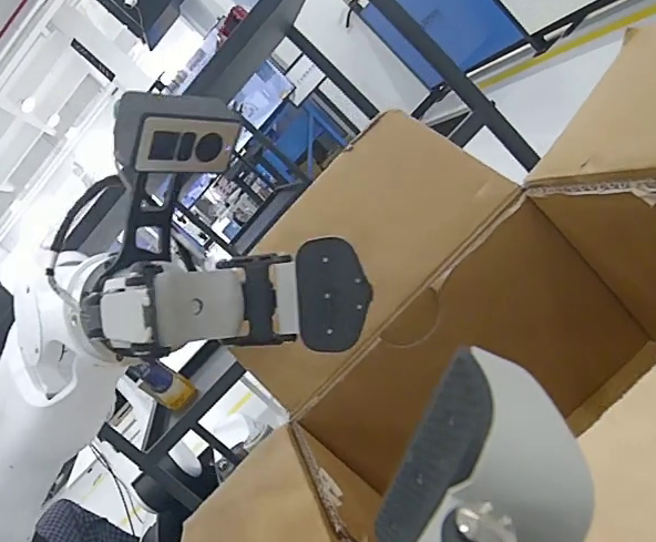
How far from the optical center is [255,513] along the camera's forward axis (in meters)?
0.327

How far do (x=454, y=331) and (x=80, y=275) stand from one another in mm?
282

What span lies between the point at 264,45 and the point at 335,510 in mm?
873

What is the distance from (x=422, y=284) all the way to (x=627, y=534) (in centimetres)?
26.3

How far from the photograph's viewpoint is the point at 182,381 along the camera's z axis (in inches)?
38.13

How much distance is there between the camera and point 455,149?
1.458 ft

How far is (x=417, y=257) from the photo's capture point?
0.440 metres

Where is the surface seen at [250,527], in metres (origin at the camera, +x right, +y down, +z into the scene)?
(-0.047, 0.162, 0.318)

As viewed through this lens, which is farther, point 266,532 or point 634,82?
point 634,82

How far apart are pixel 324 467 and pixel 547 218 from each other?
0.237m

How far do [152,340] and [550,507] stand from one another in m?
0.221

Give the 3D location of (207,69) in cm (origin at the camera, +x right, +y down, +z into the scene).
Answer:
(-17.8, -28.9, 79.7)

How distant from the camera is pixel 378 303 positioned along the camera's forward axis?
1.429ft

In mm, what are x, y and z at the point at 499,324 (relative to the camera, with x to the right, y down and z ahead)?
(125, 45, 442)

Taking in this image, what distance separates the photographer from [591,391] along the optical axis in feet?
1.482

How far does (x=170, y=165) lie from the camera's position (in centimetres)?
28.9

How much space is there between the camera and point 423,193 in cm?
44.7

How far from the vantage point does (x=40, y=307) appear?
354 millimetres
